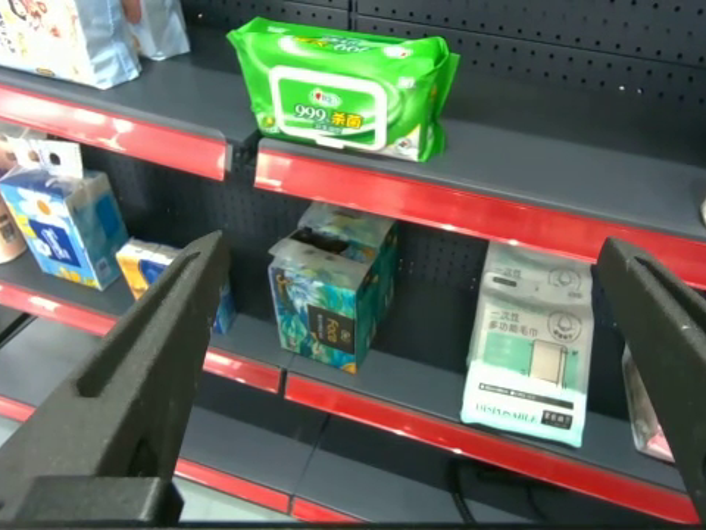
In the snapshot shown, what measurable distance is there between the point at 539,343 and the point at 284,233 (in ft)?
1.58

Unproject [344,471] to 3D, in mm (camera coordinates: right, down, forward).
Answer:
(-12, 410, 959)

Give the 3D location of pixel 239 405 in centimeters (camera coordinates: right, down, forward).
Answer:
(-24.0, 30.3, 105.6)

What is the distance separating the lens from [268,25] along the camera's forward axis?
1.520 ft

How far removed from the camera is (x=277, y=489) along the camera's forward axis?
3.046ft

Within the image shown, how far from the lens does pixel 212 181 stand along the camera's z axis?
0.90 m

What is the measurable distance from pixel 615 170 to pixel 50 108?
600 millimetres

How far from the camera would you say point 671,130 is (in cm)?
54.9

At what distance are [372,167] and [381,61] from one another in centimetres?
9.4

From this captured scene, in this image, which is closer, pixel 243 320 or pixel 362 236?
pixel 362 236

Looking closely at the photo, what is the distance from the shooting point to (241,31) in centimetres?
45.4

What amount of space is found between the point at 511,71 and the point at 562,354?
1.305ft

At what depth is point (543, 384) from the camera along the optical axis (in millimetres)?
667

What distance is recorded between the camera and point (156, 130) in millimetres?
505

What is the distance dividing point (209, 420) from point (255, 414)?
3.65 inches

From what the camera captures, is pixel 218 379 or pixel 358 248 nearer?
pixel 358 248

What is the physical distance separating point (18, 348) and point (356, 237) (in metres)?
0.94

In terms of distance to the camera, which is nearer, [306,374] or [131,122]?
[131,122]

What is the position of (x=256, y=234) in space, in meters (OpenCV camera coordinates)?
(-0.176, -0.056, 0.926)

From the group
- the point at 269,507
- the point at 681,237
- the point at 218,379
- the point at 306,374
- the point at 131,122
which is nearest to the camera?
the point at 681,237

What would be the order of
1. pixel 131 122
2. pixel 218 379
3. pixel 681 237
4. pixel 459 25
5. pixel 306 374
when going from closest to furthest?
pixel 681 237 → pixel 131 122 → pixel 459 25 → pixel 306 374 → pixel 218 379

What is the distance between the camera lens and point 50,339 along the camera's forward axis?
3.848ft

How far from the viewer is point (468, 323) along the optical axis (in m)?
0.81
